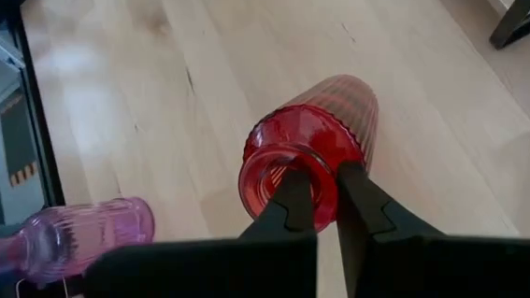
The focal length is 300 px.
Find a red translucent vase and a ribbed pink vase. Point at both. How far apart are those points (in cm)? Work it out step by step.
Red translucent vase: at (317, 134), depth ~ 11.2 cm
Ribbed pink vase: at (69, 233), depth ~ 24.7 cm
Offset in the image plane ~ 20.8 cm
Depth offset = 24.7 - 11.2 = 13.5 cm
Total distance = sqrt(offset in the image plane**2 + depth offset**2) = sqrt(20.8**2 + 13.5**2) = 24.8 cm
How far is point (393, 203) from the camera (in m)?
0.07
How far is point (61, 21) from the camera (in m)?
0.43
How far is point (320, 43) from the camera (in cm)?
27.7
